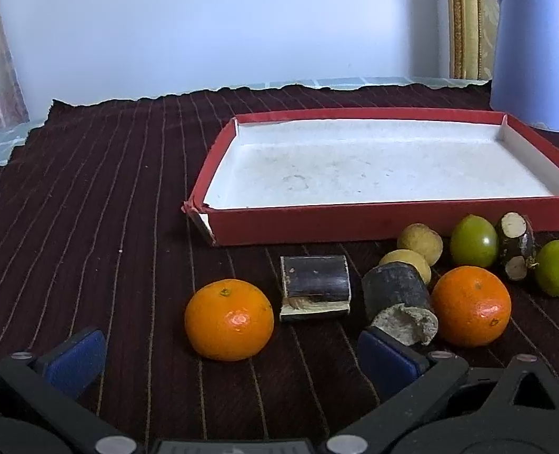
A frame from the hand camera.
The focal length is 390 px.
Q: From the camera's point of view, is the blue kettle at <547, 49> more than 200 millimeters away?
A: yes
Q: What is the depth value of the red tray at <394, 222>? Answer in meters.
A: It's 0.240 meters away.
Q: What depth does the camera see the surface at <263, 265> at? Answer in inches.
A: The surface at <263, 265> sits about 9.5 inches away.
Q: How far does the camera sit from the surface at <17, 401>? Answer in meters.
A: It's 0.067 meters away.
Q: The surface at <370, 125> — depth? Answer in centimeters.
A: Close to 39.2 centimeters.
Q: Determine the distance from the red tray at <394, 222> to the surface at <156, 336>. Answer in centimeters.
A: Somewhere around 15.6 centimeters.
